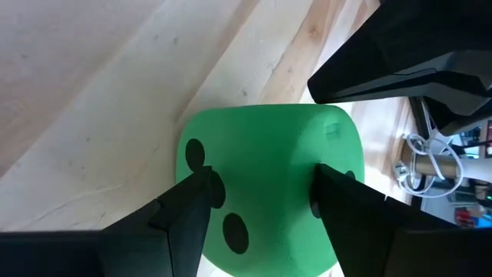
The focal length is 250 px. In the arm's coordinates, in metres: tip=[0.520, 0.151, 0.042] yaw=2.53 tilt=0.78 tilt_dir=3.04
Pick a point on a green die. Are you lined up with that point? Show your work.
Green die: at (264, 142)
Spot straight below the gripper: (269, 179)
Gap right in the image ≈ -0.011 m
Gap up in the image ≈ 0.016 m
Image right, in the arm's axes = (cos(yaw), sin(yaw)) = (cos(2.53), sin(2.53)) = (-0.819, 0.574)
Image up, in the arm's axes = (-sin(yaw), cos(yaw)) = (-0.574, -0.819)
Move = gap right * image right + gap up * image up = -0.011 * (-0.819, 0.574) + 0.016 * (-0.574, -0.819) = (0.000, -0.019) m
New position = tip + move = (0.520, 0.151) + (0.000, -0.019) = (0.520, 0.132) m
Distance to move = sqrt(0.000^2 + (-0.019)^2) = 0.019 m
Lined up (within 0.02 m)? 0.019 < 0.02, so yes
